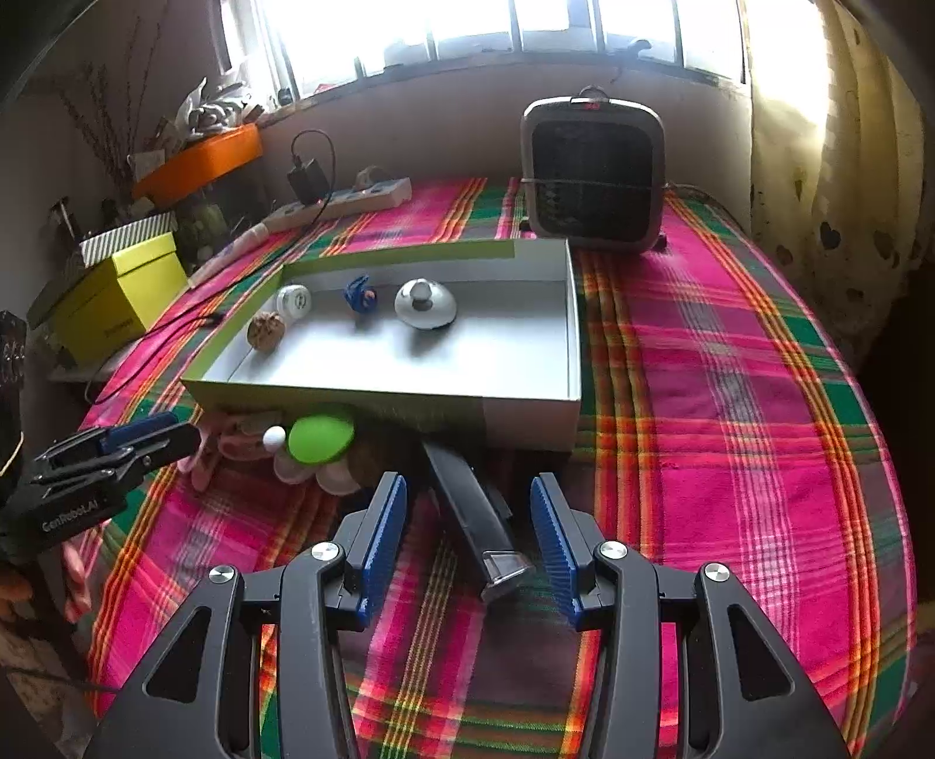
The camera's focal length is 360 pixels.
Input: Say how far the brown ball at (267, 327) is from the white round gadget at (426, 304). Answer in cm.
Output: 12.0 centimeters.
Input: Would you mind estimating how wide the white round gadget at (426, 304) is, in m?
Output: 0.040 meters.
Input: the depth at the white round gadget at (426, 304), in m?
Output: 0.220 meters.
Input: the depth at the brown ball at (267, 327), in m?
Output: 0.231 meters.
